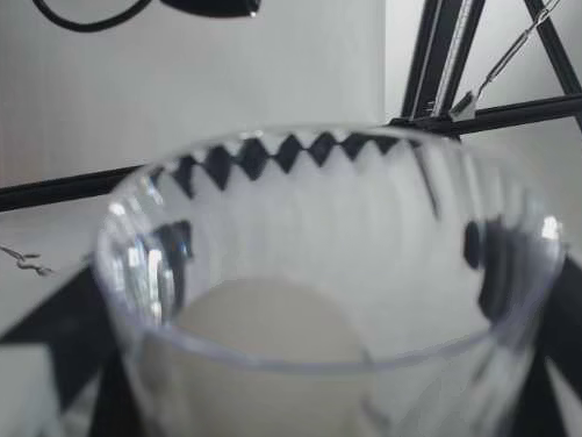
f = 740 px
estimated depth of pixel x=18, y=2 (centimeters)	83.9
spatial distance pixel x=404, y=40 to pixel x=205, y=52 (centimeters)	34.1
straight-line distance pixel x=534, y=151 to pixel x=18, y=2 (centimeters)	87.5
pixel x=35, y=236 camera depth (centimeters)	87.7
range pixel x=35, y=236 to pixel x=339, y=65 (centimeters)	41.0
